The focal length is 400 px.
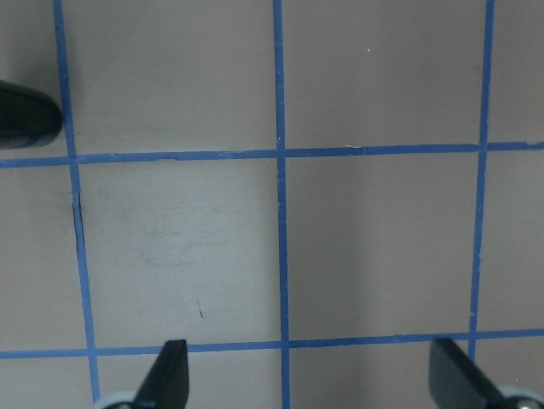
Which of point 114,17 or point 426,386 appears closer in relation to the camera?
point 114,17

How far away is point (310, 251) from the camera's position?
48.2 cm

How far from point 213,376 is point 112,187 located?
26.5 centimetres

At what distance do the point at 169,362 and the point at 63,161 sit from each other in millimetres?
405

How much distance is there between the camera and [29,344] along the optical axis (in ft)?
1.614

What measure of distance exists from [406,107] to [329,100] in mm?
91

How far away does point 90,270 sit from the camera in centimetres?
48.0

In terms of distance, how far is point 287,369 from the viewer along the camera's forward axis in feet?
1.656

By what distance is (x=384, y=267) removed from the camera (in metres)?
0.488

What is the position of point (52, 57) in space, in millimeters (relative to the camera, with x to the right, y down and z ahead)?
(-244, -164, 443)

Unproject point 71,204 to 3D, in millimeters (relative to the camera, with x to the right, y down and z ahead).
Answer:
(-235, -1, 468)

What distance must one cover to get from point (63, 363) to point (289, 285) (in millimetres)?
298

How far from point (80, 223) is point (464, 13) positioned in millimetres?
506

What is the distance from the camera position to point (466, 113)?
462 mm

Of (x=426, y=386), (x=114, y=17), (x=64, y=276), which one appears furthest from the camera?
(x=426, y=386)

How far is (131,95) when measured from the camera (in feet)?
1.479

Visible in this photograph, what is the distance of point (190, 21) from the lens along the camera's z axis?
440 millimetres

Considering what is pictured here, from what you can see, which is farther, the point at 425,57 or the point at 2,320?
the point at 2,320

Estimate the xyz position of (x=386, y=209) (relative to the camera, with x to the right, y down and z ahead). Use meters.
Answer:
(0.138, 0.006, 0.477)

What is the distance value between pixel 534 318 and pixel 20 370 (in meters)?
0.654

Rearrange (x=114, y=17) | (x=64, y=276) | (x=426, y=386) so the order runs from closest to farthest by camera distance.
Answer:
1. (x=114, y=17)
2. (x=64, y=276)
3. (x=426, y=386)

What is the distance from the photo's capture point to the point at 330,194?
1.551ft

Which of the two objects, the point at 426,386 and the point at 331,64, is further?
the point at 426,386
